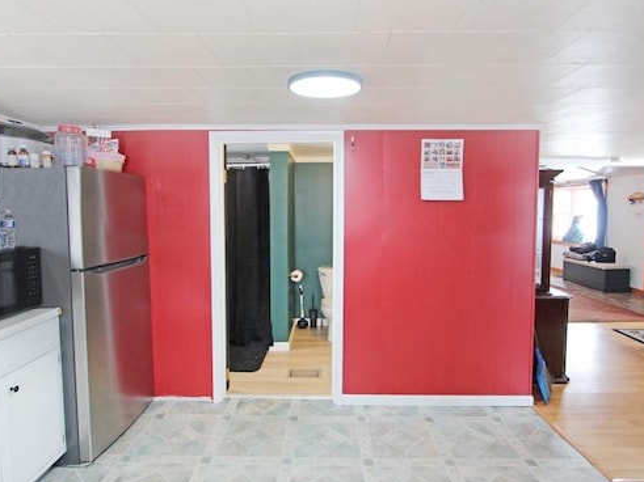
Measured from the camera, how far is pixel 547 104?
7.67ft

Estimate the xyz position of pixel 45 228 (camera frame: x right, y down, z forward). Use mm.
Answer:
(-1478, -64, 2149)

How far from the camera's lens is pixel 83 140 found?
251 cm

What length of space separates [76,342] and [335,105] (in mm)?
1952

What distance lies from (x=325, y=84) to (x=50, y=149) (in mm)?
1764

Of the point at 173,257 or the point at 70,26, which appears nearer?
the point at 70,26

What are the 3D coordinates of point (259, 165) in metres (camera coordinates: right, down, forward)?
(-0.68, -0.80, 4.35)

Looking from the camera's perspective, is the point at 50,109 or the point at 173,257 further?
the point at 173,257

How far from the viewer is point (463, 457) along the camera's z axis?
7.61ft

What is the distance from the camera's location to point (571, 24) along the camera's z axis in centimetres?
135

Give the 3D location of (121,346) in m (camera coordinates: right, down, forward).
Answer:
(-1.26, 0.66, 2.50)

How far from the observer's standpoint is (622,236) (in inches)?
299

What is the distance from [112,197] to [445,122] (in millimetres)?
2190

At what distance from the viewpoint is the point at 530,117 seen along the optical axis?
104 inches

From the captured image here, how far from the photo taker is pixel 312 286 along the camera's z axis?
4.95 m

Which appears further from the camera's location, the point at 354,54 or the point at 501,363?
the point at 501,363

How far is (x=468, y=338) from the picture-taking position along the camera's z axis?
116 inches

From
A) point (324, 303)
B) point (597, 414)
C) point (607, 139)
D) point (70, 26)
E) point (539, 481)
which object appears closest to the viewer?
point (70, 26)

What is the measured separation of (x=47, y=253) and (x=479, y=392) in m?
2.96

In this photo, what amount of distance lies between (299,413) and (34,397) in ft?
5.27

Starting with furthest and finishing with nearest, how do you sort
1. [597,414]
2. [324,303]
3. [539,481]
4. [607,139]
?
[324,303] → [607,139] → [597,414] → [539,481]

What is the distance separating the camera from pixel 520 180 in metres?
2.91

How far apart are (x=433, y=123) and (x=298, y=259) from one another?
2.56 metres
